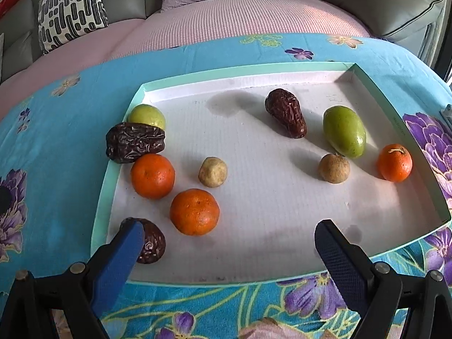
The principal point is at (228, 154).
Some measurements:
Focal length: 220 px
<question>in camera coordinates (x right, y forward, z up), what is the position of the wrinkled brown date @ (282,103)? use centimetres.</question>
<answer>(5.1, 20.0, 5.4)</answer>
